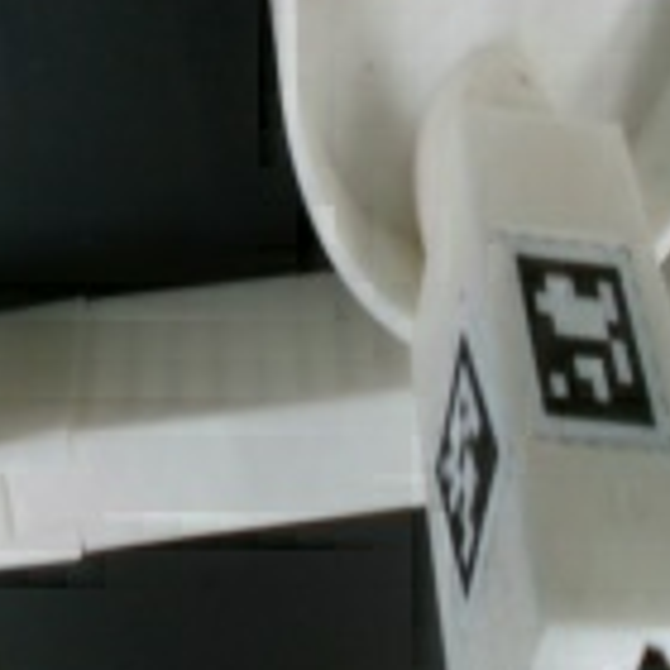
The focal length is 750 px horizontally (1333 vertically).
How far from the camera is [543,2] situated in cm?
17.2

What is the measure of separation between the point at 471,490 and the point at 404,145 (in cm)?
5.6

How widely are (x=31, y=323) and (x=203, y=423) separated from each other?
1.86 inches

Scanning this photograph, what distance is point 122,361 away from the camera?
0.568 feet

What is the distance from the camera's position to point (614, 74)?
18.1 centimetres

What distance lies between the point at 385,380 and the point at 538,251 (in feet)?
0.140

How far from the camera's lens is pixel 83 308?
0.181 metres

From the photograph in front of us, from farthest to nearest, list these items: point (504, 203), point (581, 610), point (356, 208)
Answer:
point (356, 208) → point (504, 203) → point (581, 610)

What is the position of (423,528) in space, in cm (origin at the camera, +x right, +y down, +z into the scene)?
(2.6, 3.3, 23.0)

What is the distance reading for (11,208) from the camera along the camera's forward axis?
174 mm

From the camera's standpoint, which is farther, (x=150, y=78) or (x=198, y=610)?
(x=198, y=610)

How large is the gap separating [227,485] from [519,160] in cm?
7.6

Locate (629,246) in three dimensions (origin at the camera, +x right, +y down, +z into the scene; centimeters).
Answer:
(5.6, -1.0, 15.0)

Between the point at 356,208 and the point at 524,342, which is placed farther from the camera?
the point at 356,208

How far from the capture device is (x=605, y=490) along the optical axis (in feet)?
0.423

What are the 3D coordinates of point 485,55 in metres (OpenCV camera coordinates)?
(0.034, -0.036, 0.174)

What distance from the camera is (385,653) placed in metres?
0.244

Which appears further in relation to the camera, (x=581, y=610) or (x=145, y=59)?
(x=145, y=59)

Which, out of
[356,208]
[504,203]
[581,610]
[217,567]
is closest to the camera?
[581,610]

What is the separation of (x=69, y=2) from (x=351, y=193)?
67 mm

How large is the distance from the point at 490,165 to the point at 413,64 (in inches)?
1.04

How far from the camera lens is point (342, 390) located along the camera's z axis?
0.572 feet

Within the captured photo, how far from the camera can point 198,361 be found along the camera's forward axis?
0.174 metres
